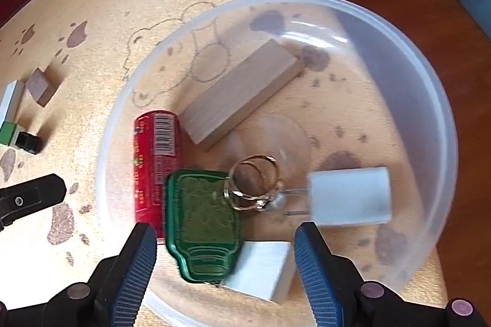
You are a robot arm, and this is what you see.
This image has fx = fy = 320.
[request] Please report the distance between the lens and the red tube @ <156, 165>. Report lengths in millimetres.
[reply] 200
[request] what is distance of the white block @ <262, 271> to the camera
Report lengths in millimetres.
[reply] 153
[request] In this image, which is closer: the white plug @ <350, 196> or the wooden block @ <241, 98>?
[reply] white plug
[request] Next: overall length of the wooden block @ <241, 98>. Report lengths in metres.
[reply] 0.091
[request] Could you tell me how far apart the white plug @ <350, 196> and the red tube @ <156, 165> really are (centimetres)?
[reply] 11.9
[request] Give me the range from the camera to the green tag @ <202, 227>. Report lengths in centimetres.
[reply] 17.1
